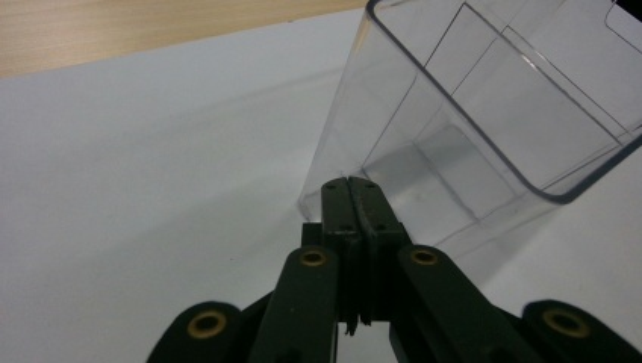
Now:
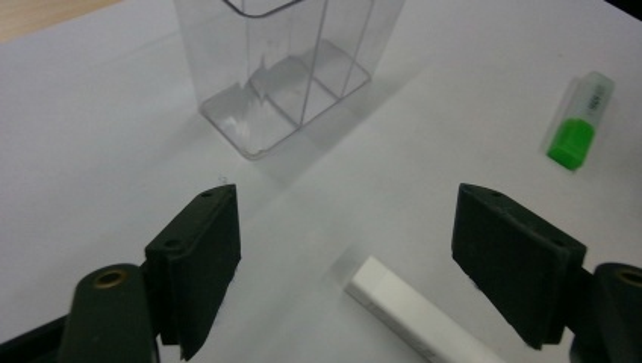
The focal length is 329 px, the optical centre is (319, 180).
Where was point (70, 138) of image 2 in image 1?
[119, 219]
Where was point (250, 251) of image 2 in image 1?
out of view
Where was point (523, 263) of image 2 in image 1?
on the gripper
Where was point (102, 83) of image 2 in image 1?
[176, 142]
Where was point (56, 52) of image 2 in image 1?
[131, 87]
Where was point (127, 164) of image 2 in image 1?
[188, 277]
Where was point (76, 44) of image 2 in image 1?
[157, 81]
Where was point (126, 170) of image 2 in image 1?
[184, 287]
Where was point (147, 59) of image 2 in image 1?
[238, 117]
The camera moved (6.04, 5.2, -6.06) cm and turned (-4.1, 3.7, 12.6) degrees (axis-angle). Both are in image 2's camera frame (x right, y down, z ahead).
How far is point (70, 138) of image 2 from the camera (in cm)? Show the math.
Match in image 1: (119, 219)
Lens distortion: small
Without the rotation = (119, 219) rotated by (4.1, -3.7, -12.6) degrees = (103, 243)
Disparity in y = 243 - 138 = 105 px
Pixels from centre = 243 - 180 = 63 px
Depth = (focal length * move down - pixels from centre * move ahead) / disparity = (329 * 5.2 - 63 * (-6.06)) / 105 = (1710.8 - (-381.78)) / 105 = 2092.58 / 105 = 19.9 cm
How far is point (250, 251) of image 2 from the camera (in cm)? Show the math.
Match in image 1: out of view, so can't triangulate
Depth by eye: about 18.0 cm
